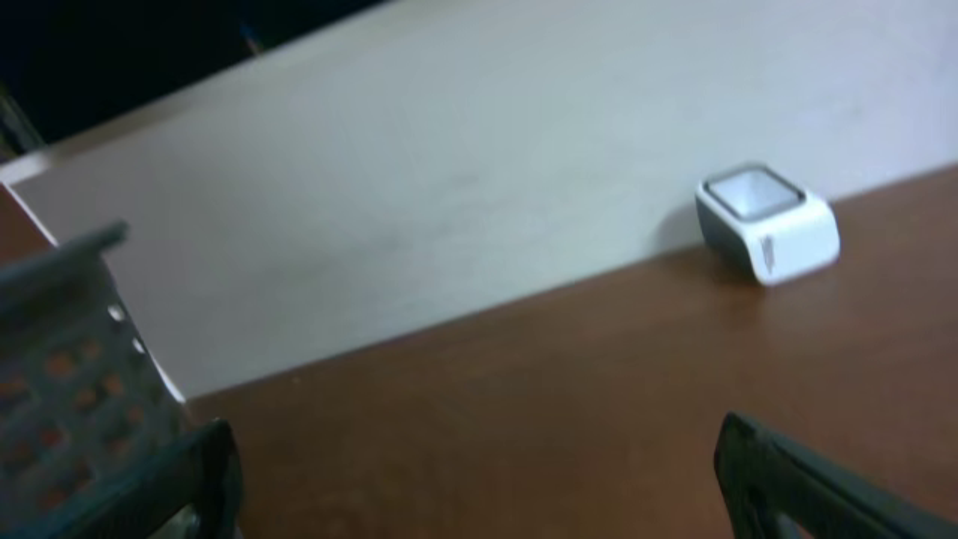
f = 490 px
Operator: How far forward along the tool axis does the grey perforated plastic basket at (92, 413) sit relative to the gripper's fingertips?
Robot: 103 millimeters
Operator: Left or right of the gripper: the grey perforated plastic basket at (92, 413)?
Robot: left
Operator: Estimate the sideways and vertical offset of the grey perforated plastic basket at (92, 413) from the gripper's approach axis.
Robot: left by 183 millimeters; down by 88 millimeters
